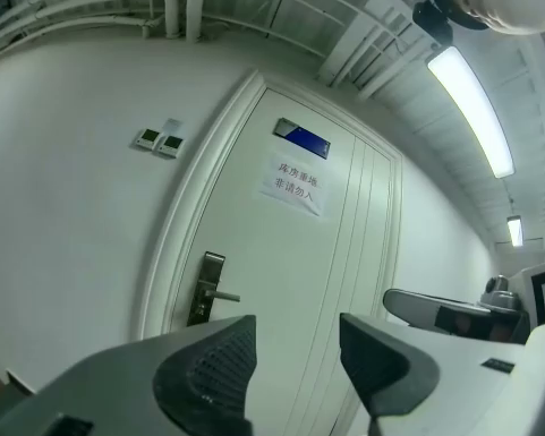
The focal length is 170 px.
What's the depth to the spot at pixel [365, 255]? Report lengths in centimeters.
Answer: 75.8 centimeters.
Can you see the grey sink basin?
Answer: Nope.
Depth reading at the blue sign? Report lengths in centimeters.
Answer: 80.1 centimeters.
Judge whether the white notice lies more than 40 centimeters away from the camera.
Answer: Yep.
